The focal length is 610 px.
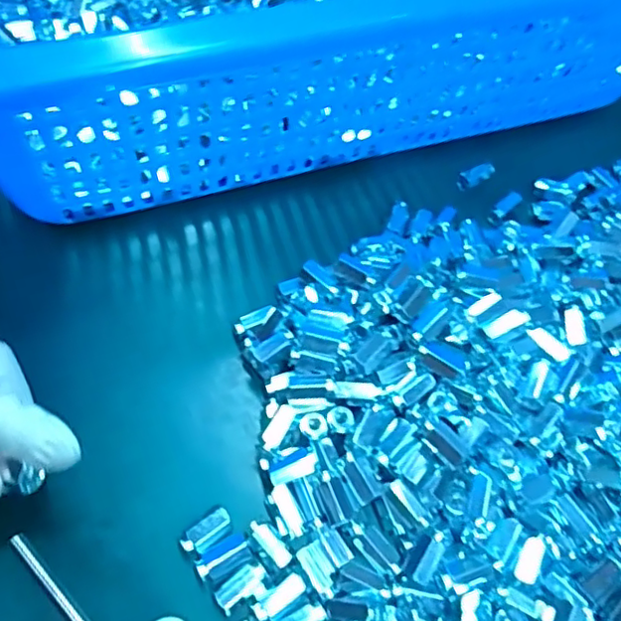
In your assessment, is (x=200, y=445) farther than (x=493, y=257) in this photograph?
No

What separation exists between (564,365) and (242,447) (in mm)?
150

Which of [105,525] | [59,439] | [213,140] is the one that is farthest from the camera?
[213,140]

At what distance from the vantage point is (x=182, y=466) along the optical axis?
0.883 feet

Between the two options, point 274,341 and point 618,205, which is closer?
point 274,341

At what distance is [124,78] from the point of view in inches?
7.90

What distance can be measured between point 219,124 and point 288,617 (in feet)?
0.674

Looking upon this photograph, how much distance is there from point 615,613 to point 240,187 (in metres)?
0.263

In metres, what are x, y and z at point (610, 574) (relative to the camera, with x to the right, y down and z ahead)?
(0.119, 0.105, 0.242)

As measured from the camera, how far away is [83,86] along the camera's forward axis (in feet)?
0.653

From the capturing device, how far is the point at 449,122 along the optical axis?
13.47 inches

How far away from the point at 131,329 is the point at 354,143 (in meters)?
0.161

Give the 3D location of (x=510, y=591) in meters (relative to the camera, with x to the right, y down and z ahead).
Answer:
(0.079, 0.111, 0.240)

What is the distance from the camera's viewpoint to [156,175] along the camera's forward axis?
0.959 feet

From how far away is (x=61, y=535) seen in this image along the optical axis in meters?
0.248

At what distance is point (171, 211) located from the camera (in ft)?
1.089

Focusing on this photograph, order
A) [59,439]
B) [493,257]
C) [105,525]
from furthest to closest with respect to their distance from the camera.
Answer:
[493,257], [105,525], [59,439]

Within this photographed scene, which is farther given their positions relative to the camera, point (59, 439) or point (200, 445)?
point (200, 445)

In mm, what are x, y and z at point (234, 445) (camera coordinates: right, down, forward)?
(-34, 61, 275)

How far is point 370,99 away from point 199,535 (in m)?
0.210

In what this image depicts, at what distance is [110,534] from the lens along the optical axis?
9.90 inches

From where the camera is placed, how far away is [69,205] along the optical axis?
0.291 metres

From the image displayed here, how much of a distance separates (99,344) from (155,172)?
108mm
